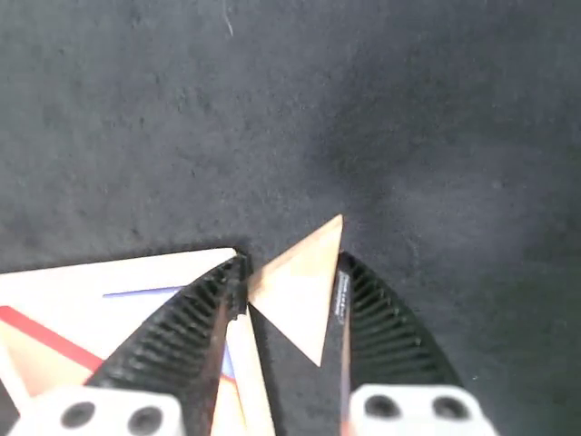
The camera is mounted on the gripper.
How far apart, point to point, are point (x=219, y=201) and point (x=149, y=376)? In millimetres, please. 82 mm
Point (x=183, y=364) or point (x=219, y=201), which one's closer? Point (x=183, y=364)
Is point (x=283, y=195) out past 200 mm from the camera? No
Guess how far point (x=149, y=376) is from the lens. In millimetres, please. 82 mm
Point (x=448, y=316) or point (x=413, y=157), farther from camera? Point (x=448, y=316)
dist point (x=237, y=404) to point (x=283, y=195)? In millimetres, please. 99 mm
